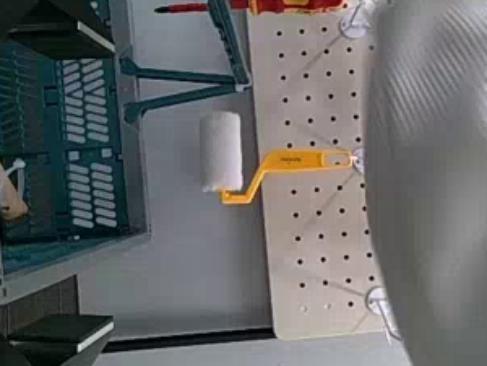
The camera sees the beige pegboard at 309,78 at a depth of 17.5 inches.
